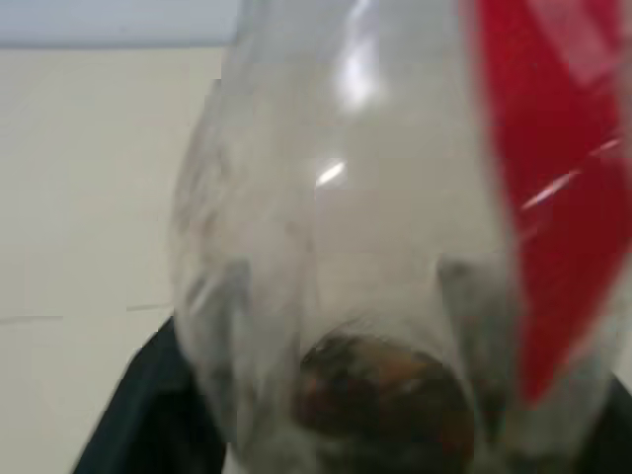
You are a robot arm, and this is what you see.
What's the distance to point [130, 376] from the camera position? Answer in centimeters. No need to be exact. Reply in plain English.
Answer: Point [130, 376] has a depth from the camera of 6 centimeters.
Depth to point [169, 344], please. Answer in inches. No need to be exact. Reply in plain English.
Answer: Point [169, 344] is at a depth of 3 inches.
